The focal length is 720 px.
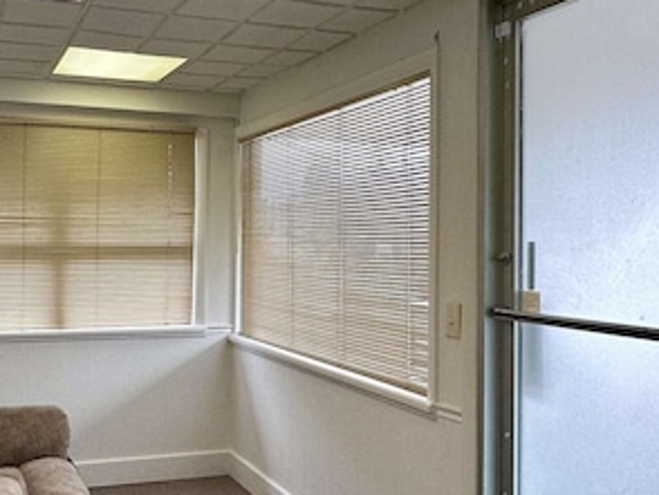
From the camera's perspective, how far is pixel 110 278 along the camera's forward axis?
422cm

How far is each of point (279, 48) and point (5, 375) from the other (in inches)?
93.0

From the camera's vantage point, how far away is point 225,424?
180 inches

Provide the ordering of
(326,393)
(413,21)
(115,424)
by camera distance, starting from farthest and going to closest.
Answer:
1. (115,424)
2. (326,393)
3. (413,21)

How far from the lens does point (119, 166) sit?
4209mm

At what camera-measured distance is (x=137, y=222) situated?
4.29m

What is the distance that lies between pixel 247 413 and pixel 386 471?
1447mm

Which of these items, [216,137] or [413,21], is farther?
[216,137]

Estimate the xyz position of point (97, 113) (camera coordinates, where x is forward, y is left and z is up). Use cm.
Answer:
(406, 136, 79)

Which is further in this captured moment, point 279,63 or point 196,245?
point 196,245

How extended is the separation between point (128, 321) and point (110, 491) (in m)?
0.99

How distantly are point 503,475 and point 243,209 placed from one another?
242 centimetres

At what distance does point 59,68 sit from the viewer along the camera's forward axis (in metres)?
3.58

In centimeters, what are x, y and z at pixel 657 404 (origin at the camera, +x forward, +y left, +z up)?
(209, -83, -41)

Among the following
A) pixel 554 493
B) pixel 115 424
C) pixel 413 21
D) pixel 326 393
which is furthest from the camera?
pixel 115 424

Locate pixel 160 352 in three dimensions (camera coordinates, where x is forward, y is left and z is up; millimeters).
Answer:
(4342, 1048, -648)

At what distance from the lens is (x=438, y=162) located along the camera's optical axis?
2.77 metres

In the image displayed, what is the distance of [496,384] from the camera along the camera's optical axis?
8.39 feet

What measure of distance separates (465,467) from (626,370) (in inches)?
28.5

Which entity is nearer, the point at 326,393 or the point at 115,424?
the point at 326,393

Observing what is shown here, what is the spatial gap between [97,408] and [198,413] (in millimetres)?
643

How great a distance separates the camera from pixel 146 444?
4.31m

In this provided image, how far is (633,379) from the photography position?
2152 mm
